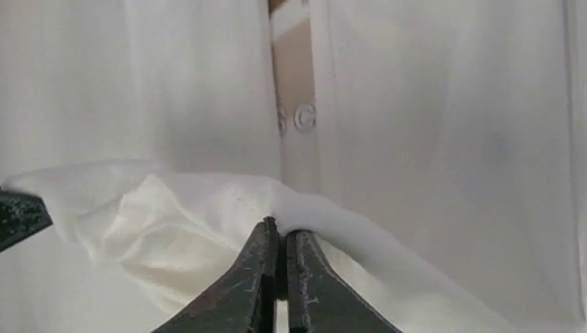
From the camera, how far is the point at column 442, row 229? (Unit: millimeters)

232

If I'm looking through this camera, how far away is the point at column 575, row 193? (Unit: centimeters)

19.8

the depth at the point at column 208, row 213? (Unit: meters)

0.188

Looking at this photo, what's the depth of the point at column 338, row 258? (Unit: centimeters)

16.5

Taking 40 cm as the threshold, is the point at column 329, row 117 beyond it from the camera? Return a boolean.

false

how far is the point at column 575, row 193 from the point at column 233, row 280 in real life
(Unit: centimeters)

14.8

